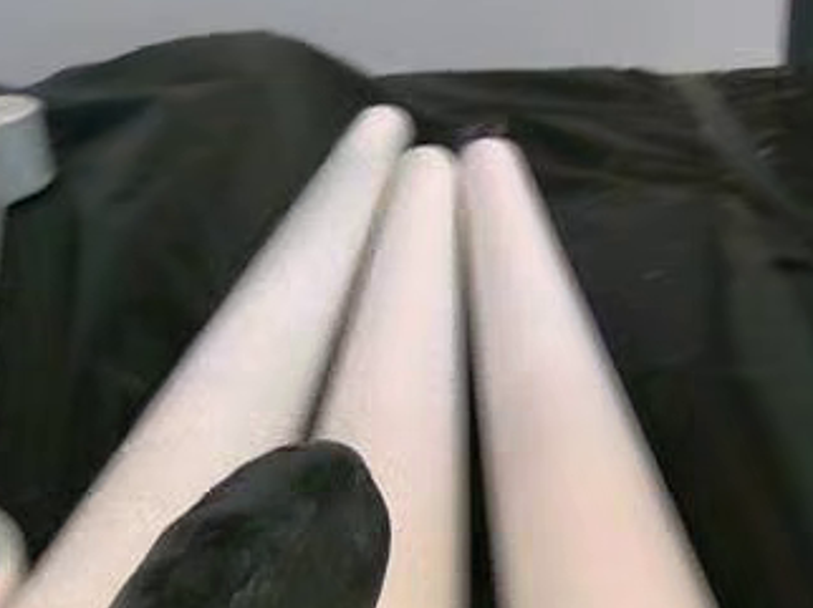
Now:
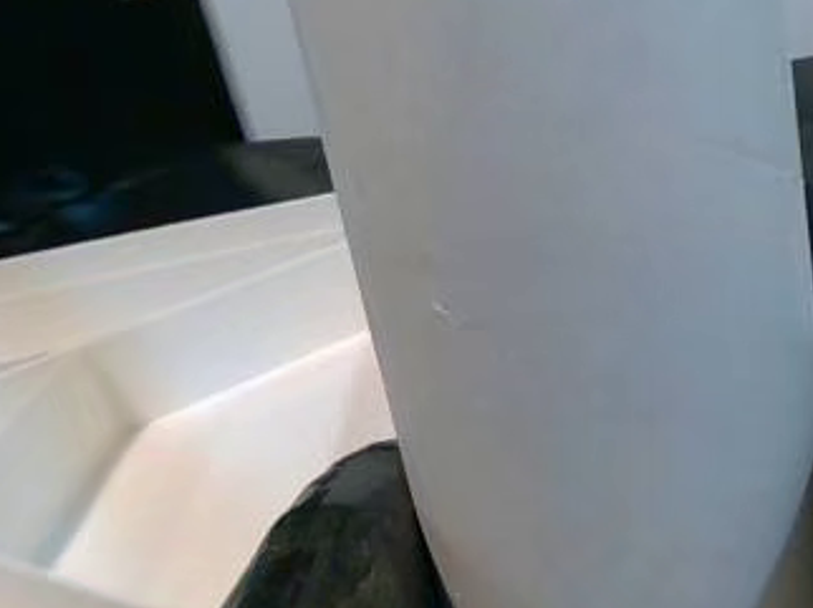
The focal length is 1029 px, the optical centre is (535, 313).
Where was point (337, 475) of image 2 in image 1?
on the gripper
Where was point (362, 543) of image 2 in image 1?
on the gripper
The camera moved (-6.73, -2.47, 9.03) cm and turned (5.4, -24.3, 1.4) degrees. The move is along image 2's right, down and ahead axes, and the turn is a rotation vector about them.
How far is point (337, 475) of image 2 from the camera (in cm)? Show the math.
Same point in image 1: it moves with the camera, so can't triangulate
Estimated depth ≈ 8.7 cm
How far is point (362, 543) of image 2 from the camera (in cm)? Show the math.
Same point in image 1: it moves with the camera, so can't triangulate
Estimated depth ≈ 7.6 cm
